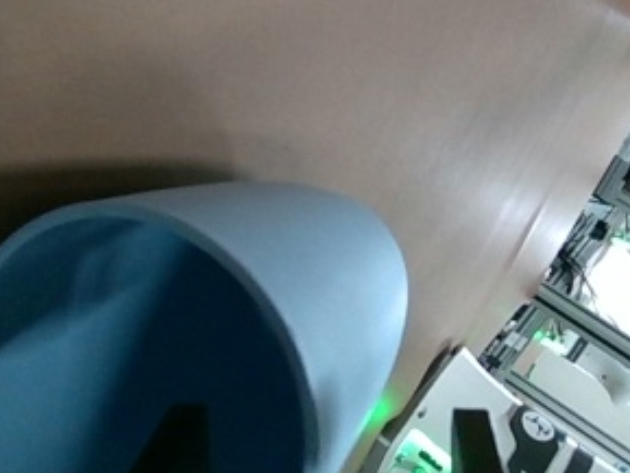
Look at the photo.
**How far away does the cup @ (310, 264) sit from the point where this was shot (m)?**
The cup @ (310, 264) sits about 0.16 m away.

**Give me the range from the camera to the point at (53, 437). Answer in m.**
0.18 m.

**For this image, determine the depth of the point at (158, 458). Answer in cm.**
Approximately 14 cm.

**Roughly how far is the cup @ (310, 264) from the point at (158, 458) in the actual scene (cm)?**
Around 4 cm.

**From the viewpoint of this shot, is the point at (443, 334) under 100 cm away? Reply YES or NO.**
YES

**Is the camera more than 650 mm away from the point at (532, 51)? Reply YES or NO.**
NO

